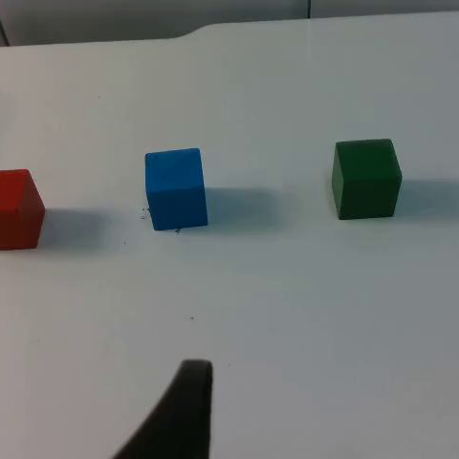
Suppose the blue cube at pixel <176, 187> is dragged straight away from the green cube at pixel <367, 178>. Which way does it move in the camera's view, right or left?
left
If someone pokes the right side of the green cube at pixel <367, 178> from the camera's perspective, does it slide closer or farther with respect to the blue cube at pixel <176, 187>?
closer
